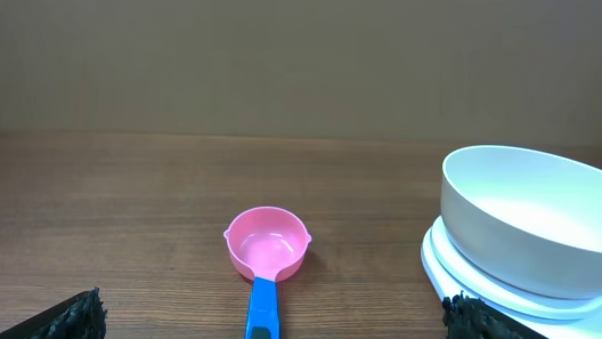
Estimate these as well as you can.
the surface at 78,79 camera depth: 55.7 cm
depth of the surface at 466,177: 37.0 cm
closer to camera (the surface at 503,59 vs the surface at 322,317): the surface at 322,317
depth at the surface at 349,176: 52.0 cm
